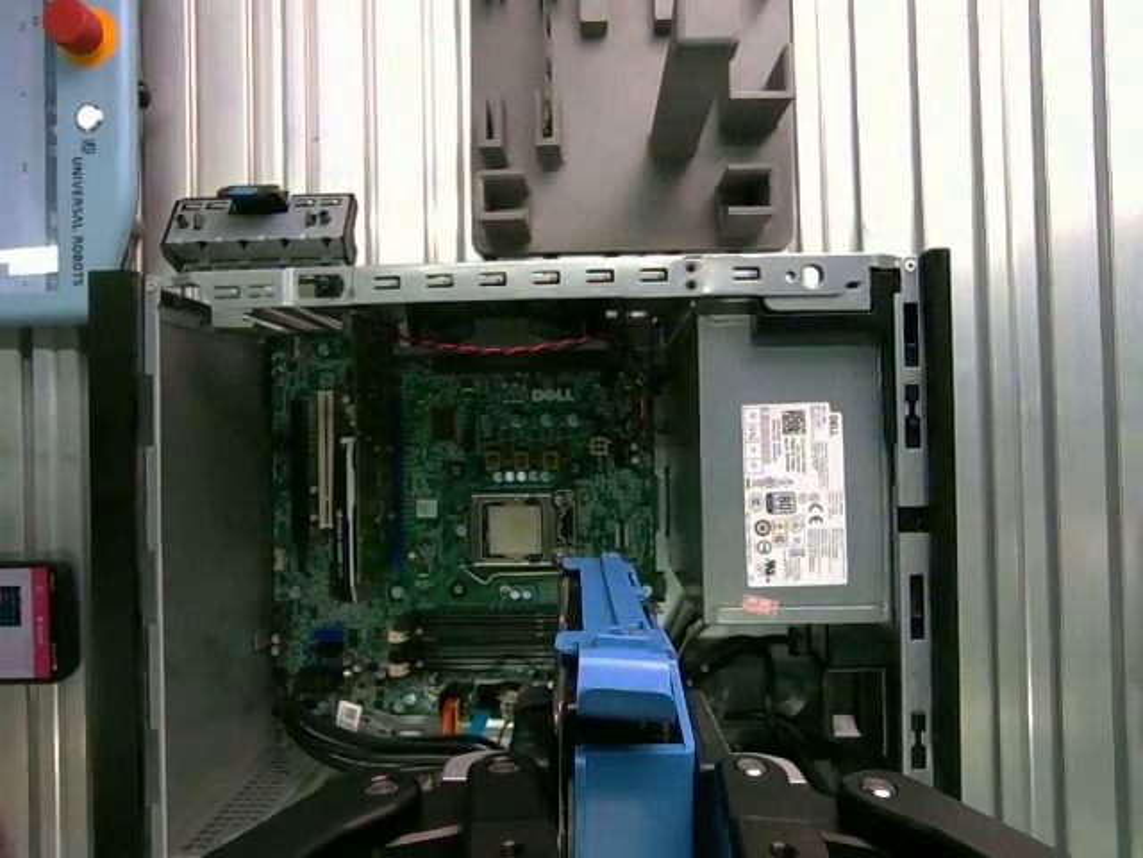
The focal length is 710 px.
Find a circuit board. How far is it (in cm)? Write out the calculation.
Pixel: (438, 483)
Edges: (276, 527), (656, 522)
Apparent size = √((656 − 276)² + (527 − 522)²) = 380 px
True size ≈ 24.1 cm
Depth = focal length × true size ÷ apparent size = 710 × 24.1 ÷ 380 = 45.0 cm
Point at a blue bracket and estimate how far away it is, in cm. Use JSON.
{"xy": [633, 785], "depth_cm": 12.3}
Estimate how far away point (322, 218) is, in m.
0.331
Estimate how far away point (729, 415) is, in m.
0.301
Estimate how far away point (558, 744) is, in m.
0.131
